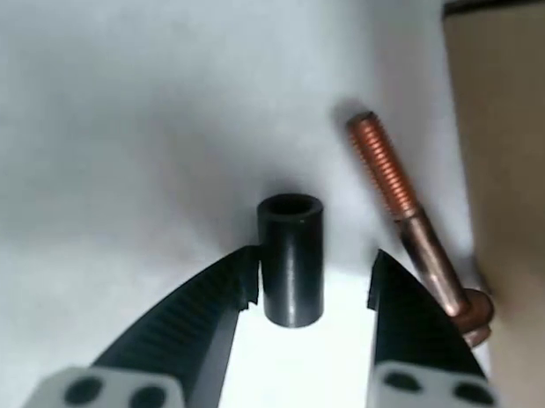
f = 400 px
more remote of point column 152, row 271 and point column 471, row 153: point column 152, row 271
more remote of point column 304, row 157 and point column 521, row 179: point column 304, row 157
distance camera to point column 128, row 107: 12.1 centimeters
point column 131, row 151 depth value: 12.7 centimeters
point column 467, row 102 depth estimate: 11.8 centimeters
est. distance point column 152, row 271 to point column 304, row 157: 6.9 centimeters
